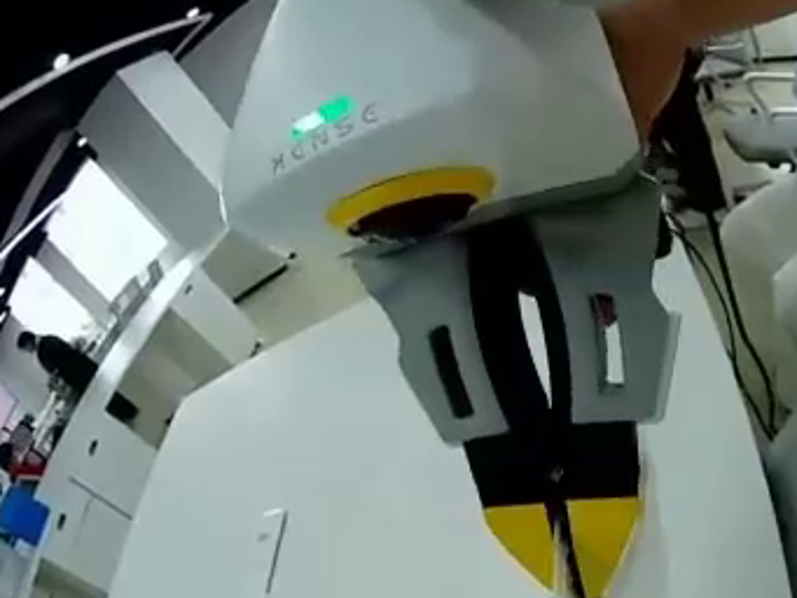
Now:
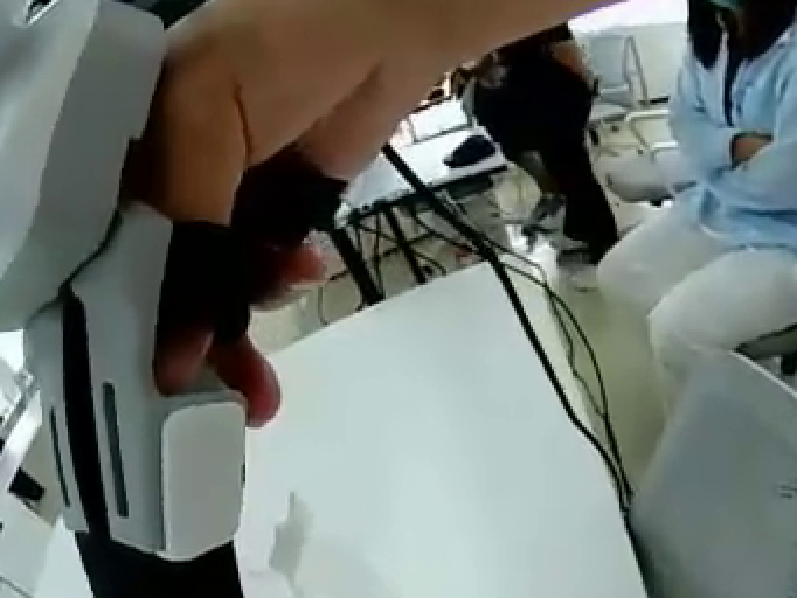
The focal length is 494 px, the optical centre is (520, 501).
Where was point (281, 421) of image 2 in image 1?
hidden
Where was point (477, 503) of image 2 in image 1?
hidden
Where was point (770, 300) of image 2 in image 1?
out of view
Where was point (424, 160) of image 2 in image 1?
hidden
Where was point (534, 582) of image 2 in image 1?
[676, 513]
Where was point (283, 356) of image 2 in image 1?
hidden
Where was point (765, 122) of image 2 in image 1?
out of view
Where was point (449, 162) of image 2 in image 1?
hidden
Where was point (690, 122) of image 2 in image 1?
out of view
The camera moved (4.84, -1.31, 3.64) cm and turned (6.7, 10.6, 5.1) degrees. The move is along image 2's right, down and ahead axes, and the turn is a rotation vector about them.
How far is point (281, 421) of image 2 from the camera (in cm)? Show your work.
Match in image 1: hidden, so can't triangulate
Depth ≈ 61.7 cm
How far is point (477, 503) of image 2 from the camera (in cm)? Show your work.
Match in image 1: hidden, so can't triangulate
Depth ≈ 44.3 cm
